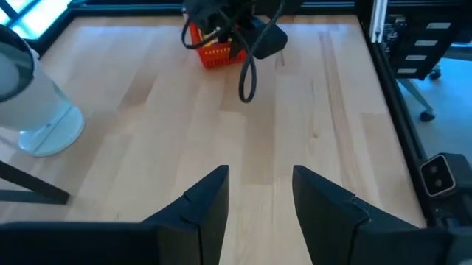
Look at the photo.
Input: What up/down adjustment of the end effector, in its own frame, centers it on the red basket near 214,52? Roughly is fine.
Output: It's 5 centimeters up.
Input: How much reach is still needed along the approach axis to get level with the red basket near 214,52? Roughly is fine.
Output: I'd say 38 centimeters.
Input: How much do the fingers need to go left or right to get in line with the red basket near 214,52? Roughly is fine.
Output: 6 centimeters to the left, roughly.
